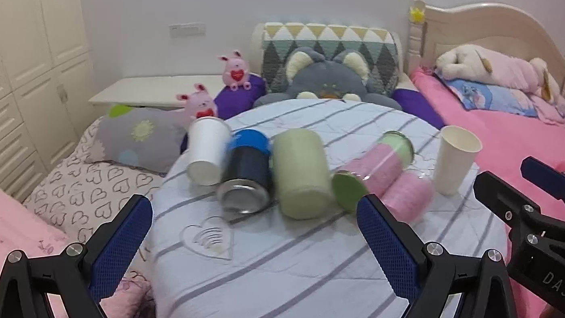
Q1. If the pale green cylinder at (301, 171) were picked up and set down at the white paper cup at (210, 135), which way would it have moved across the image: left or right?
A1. Left

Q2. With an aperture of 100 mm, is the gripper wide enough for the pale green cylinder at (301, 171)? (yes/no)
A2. Yes

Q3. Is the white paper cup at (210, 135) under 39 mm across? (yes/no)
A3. No

